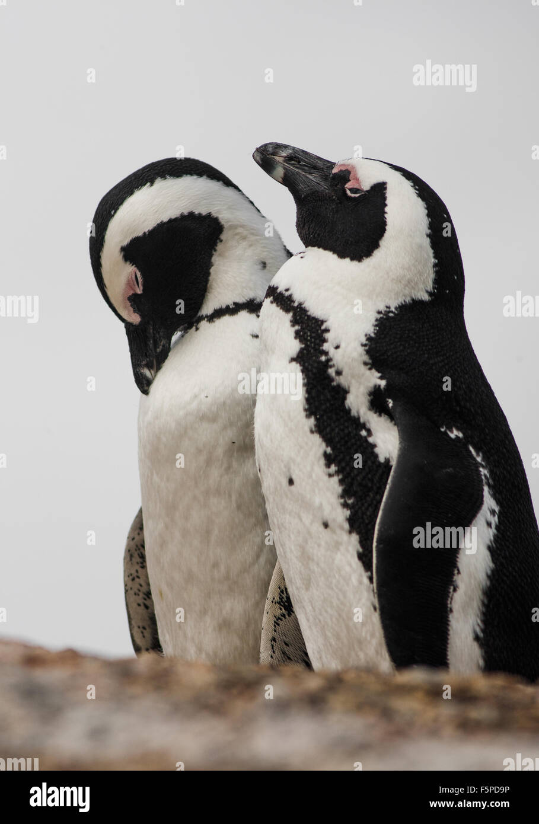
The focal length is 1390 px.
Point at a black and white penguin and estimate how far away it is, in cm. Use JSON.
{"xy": [193, 405], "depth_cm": 95.2}
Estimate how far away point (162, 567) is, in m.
0.975
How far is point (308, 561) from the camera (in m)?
0.848
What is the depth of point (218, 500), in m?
0.949
